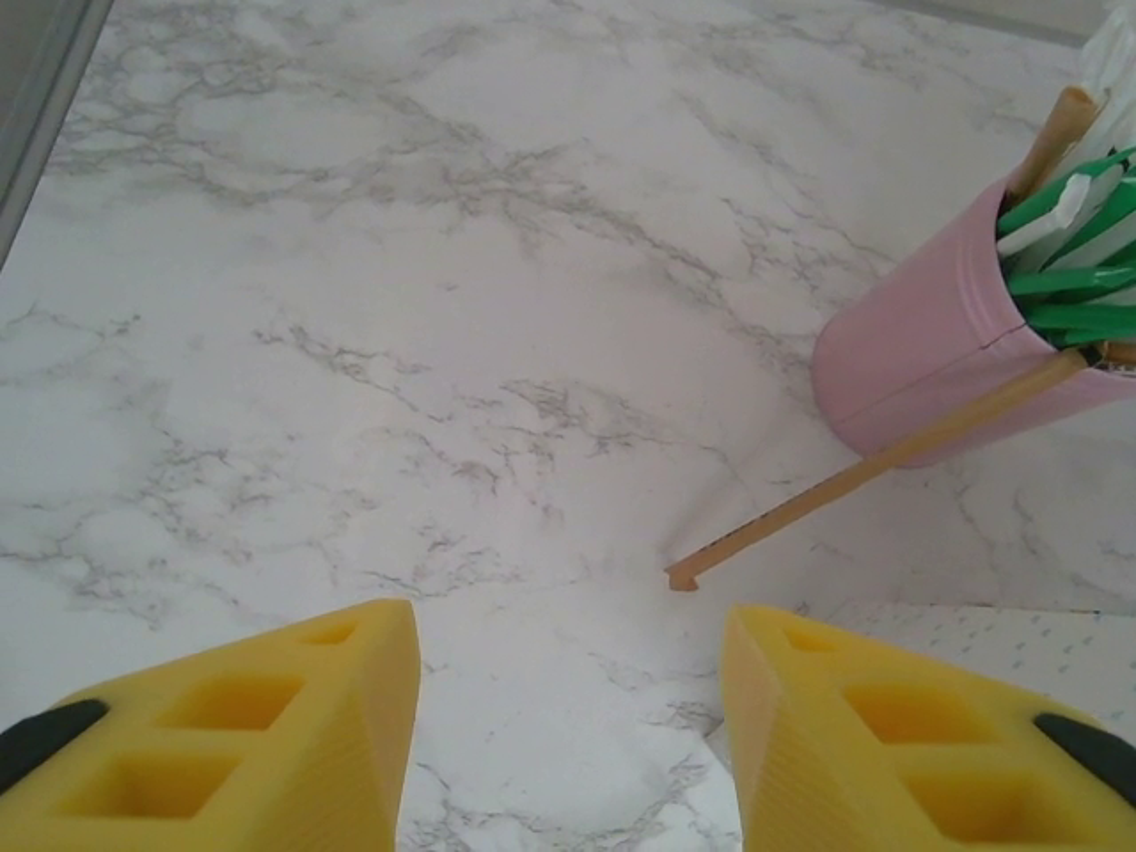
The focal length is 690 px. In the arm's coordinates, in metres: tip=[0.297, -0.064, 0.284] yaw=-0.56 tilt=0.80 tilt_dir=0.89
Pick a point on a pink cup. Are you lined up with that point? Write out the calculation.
Pink cup: at (936, 336)
Spot straight below the gripper: (507, 628)
Error right in the image ≈ 0.177 m
Error up in the image ≈ 0.124 m
Image right, in the arm's axes = (cos(yaw), sin(yaw)) = (cos(-0.56), sin(-0.56)) = (0.847, -0.531)
Image up, in the arm's axes = (-sin(yaw), cos(yaw)) = (0.531, 0.847)
Move = error right × image right + error up × image up = 0.177 × (0.847, -0.531) + 0.124 × (0.531, 0.847) = (0.216, 0.011) m
New position = tip + move = (0.297, -0.064) + (0.216, 0.011) = (0.513, -0.053) m
Distance to move = √(0.216² + 0.011²) = 0.216 m
Lined up (within 0.02 m)? 0.216 ≥ 0.02, so no
